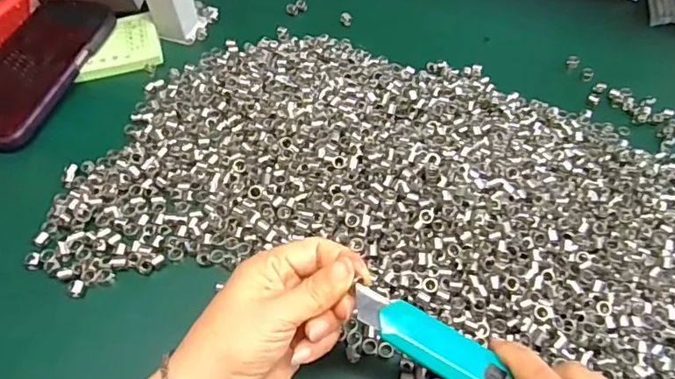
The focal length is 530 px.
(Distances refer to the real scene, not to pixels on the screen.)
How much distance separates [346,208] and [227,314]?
0.472 feet

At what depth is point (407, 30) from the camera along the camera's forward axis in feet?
1.84

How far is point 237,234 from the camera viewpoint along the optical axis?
408mm

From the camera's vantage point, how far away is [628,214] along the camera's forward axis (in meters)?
0.39

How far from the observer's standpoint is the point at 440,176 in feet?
1.29

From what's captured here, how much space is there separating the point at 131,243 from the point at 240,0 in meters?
0.31

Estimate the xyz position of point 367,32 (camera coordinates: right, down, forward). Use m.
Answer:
(0.034, -0.166, 0.559)

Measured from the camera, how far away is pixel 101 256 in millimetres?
404

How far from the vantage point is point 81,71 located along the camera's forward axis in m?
0.52

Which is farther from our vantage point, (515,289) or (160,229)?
(160,229)

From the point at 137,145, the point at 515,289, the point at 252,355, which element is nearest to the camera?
the point at 252,355

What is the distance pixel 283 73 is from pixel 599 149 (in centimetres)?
29.2

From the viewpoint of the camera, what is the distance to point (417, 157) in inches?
16.15

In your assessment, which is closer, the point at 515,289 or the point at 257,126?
the point at 515,289

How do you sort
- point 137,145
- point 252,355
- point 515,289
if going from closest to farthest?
point 252,355, point 515,289, point 137,145

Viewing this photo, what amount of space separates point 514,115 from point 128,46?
1.213ft

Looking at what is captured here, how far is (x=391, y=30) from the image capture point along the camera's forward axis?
0.56m

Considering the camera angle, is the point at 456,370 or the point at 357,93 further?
the point at 357,93

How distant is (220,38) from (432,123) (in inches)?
9.43

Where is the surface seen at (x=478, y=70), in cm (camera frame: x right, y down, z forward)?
(14.1, -11.9, 51.2)

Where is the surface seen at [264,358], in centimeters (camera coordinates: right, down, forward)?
(-3.5, 8.4, 27.4)

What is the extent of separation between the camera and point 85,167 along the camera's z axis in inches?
17.69

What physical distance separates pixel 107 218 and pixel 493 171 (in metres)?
0.30
